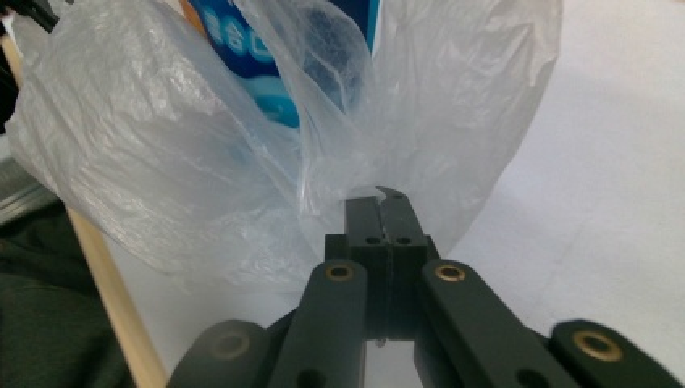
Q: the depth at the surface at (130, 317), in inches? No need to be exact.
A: approx. 7 in
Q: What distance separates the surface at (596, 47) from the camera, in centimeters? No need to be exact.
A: approx. 29 cm
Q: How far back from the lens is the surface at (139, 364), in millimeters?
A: approx. 170 mm
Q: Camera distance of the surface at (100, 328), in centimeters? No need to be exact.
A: approx. 26 cm
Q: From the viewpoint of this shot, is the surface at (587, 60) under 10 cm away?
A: no
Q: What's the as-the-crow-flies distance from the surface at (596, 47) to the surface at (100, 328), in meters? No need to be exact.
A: approx. 0.45 m
